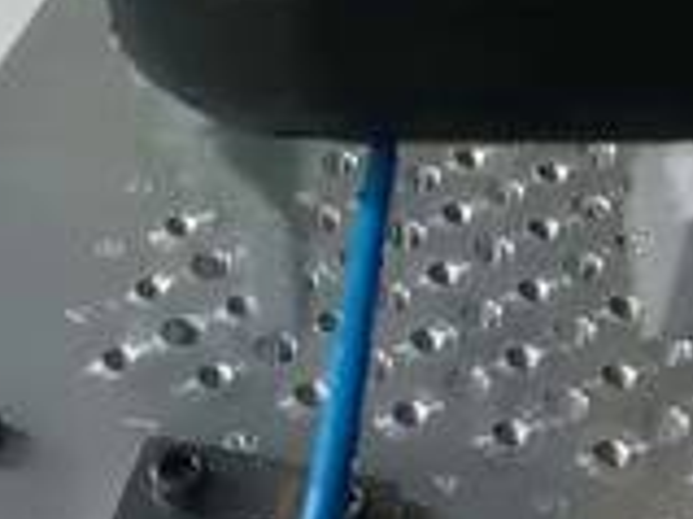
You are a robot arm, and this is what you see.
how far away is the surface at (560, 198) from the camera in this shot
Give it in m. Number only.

0.311

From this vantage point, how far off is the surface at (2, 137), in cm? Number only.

31.8

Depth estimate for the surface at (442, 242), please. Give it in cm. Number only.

29.9

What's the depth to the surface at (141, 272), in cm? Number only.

28.9

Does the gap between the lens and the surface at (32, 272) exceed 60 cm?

Nope.

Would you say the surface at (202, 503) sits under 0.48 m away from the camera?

Yep.

